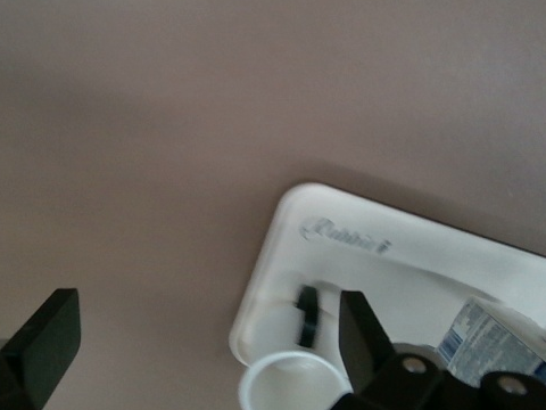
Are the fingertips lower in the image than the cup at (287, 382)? no
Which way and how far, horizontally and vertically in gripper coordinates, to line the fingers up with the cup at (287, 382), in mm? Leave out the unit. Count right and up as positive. 59, -189
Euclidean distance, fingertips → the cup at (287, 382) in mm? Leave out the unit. 318
